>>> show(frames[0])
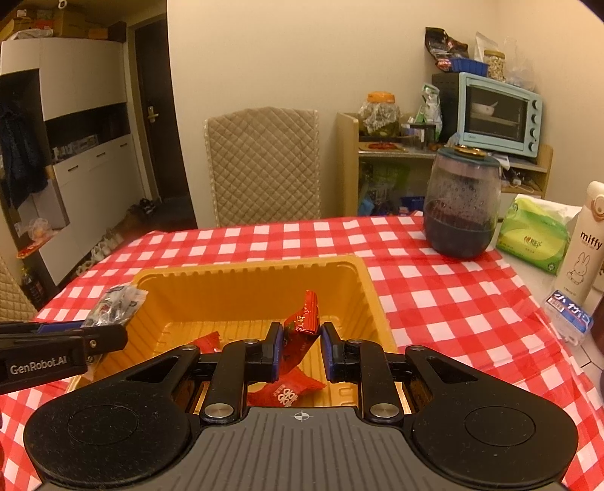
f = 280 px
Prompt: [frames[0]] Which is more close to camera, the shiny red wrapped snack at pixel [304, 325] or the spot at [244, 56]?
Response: The shiny red wrapped snack at pixel [304, 325]

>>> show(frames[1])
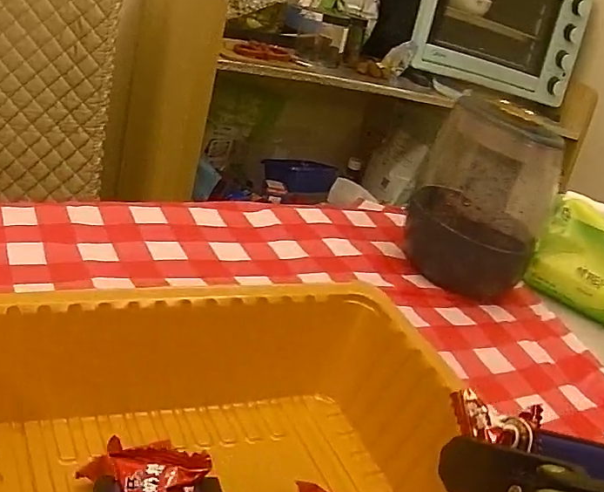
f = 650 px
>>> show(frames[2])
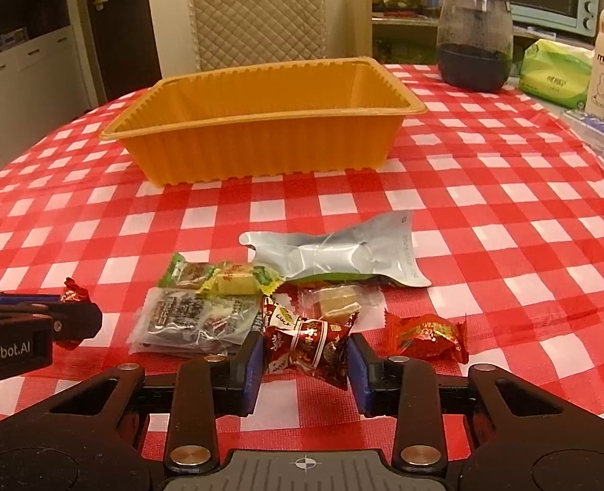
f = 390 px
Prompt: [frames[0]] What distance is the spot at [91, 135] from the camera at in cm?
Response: 192.6 cm

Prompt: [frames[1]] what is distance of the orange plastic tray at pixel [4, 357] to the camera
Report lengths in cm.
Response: 29.7 cm

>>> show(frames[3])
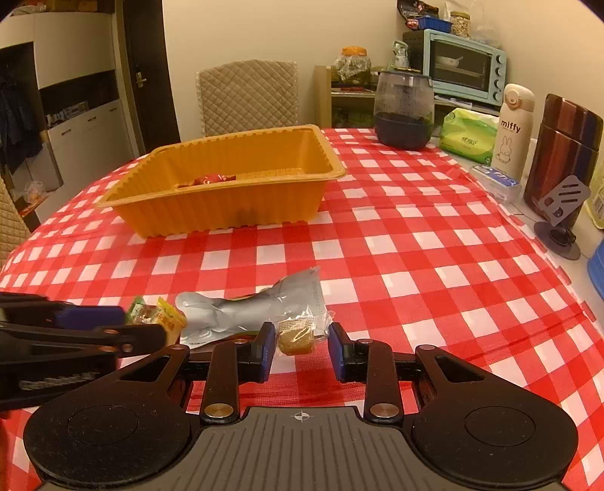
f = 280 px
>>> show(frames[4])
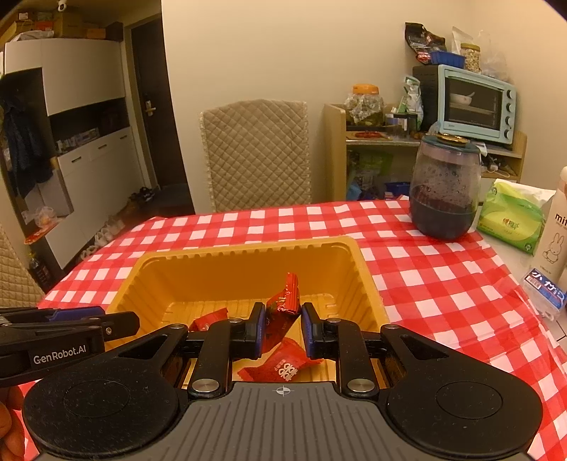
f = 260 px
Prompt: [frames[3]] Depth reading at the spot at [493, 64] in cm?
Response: 83.0 cm

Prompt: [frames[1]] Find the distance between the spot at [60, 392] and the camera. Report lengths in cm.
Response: 31.7 cm

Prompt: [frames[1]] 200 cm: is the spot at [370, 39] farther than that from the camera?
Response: No

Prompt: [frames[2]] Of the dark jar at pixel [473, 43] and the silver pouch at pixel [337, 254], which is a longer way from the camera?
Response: The dark jar

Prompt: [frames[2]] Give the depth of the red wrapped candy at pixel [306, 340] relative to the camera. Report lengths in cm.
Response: 13.8 cm

